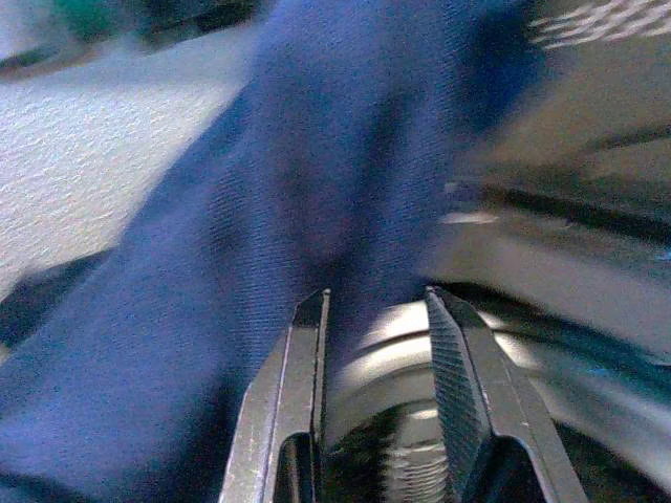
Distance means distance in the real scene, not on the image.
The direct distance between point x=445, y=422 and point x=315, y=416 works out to 3.6 cm.
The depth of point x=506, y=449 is 6.7 cm.
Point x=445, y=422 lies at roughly 9.1 cm from the camera.
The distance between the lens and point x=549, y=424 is 6.7 cm.
